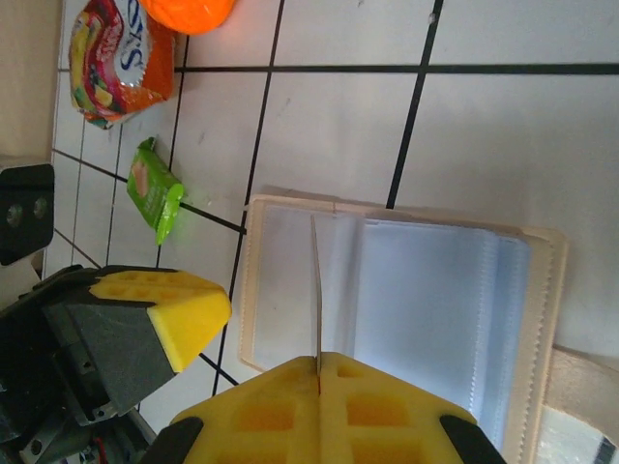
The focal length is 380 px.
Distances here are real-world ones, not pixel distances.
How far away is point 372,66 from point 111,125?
10.32 inches

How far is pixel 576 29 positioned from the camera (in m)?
0.13

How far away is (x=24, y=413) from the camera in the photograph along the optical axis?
150 mm

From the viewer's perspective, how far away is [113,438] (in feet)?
1.17

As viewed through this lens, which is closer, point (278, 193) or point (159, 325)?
point (159, 325)

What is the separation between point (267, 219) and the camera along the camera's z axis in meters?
0.23

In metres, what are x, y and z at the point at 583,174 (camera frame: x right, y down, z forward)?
(0.092, -0.021, 0.127)

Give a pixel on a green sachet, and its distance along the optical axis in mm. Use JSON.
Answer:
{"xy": [155, 188], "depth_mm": 288}

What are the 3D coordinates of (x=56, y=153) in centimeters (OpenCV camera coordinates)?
(-32.8, -10.8, 49.1)

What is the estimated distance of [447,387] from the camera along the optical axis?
0.496 feet

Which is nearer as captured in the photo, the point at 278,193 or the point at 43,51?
the point at 278,193

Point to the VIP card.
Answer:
[318,324]

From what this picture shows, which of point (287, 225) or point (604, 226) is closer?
point (604, 226)

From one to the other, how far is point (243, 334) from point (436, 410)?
18.9cm

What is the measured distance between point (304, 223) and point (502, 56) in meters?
0.12

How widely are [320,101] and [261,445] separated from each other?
0.583 ft

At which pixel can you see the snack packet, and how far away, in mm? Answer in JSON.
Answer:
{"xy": [121, 53], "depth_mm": 274}

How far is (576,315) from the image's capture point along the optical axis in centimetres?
12.9

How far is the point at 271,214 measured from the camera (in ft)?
0.74

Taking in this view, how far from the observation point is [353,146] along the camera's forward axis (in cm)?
18.9

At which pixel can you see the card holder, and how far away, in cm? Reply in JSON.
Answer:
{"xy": [426, 309], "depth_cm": 15.7}
